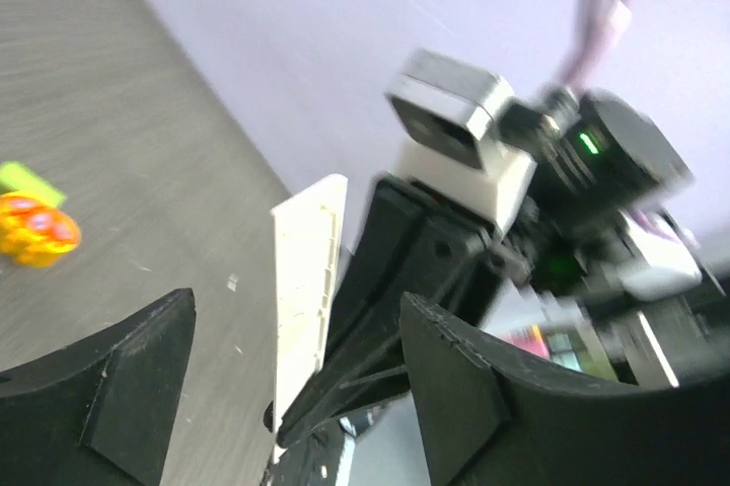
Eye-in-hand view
What is the current distance between the fingertips and the orange-yellow toy at column 29, row 232? Answer: About 11.3 inches from the orange-yellow toy at column 29, row 232.
does the gripper need to shift right to line up with the lime-green block at column 11, row 177 Answer: no
how far forward must the claw go to be level with the lime-green block at column 11, row 177 Answer: Still 7.5 inches.
